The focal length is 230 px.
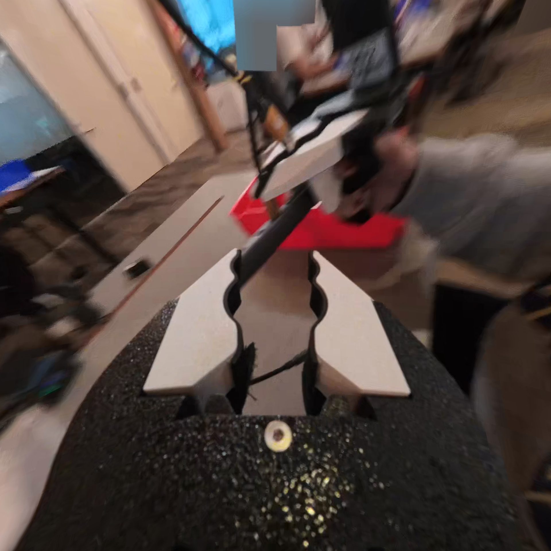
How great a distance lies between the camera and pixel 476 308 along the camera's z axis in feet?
1.178

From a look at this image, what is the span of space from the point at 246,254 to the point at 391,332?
0.348 feet

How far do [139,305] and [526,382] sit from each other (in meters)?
0.613

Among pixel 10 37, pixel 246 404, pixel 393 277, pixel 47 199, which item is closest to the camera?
pixel 246 404

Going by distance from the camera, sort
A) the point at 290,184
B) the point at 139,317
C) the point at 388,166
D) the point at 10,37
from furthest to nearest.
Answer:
the point at 10,37 → the point at 139,317 → the point at 388,166 → the point at 290,184

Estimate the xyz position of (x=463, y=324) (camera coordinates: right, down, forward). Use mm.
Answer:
(281, 73, 345)

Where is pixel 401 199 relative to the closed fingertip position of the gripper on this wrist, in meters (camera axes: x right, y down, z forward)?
(0.134, -0.065, 0.094)

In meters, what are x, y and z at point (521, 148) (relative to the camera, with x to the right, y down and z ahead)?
(1.580, -0.816, 1.483)

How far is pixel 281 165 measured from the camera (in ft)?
0.517

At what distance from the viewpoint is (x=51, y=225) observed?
10.083 feet

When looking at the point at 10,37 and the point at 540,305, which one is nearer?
the point at 540,305

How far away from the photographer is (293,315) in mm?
363

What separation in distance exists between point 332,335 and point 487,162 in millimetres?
273

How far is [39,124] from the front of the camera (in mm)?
2819

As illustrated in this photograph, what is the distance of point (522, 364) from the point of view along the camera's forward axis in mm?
239

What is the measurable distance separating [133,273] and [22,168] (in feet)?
5.188

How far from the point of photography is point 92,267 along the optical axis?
2372mm

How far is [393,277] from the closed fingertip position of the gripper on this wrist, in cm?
26.6

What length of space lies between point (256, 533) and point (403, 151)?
0.848 feet

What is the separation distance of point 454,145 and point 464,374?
10.83 inches

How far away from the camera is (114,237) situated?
8.938 ft

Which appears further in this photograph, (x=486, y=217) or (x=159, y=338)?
(x=486, y=217)

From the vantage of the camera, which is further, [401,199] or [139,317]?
[139,317]

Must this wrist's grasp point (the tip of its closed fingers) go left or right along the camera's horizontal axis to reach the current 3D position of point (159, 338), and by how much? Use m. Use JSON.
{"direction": "left", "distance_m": 0.039}

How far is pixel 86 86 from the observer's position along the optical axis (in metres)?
3.145

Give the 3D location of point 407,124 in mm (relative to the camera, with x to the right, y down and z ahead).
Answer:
(928, -1062, 1631)

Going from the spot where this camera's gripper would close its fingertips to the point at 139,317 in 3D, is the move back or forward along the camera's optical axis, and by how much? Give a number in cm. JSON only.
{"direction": "forward", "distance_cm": 32.5}
